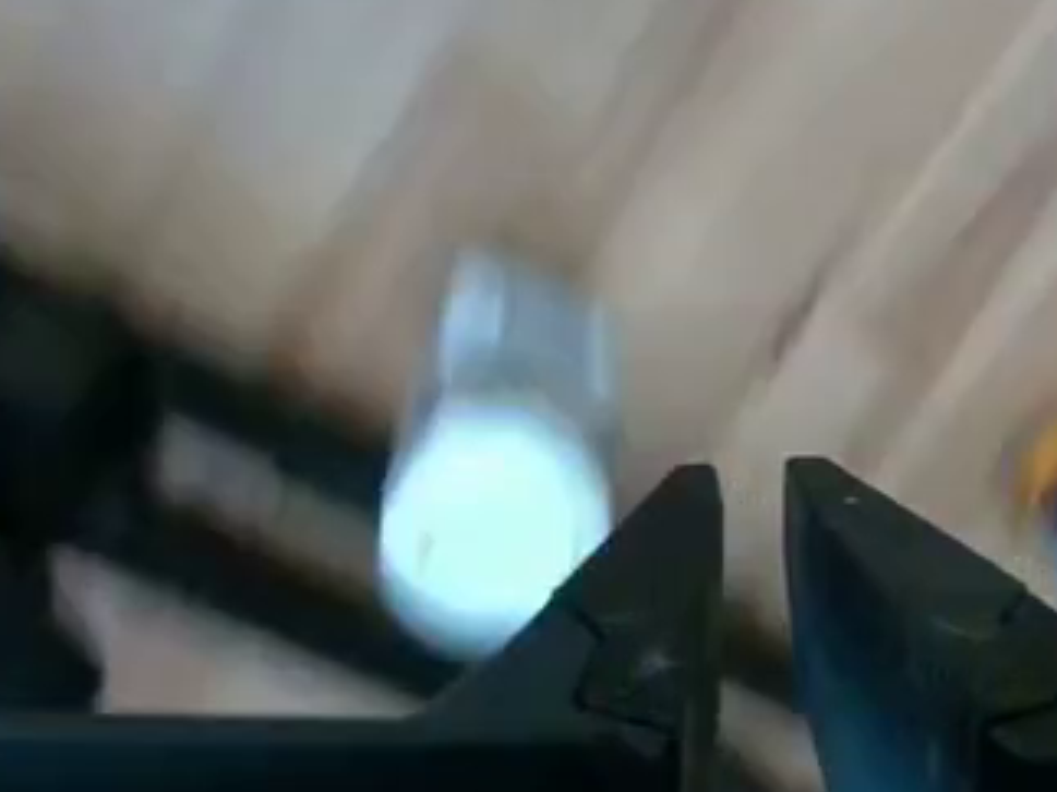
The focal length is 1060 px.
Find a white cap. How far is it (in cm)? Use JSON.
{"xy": [499, 492], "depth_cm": 20.5}
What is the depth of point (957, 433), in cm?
33.1
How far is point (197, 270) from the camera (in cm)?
29.4
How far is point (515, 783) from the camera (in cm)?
3.5
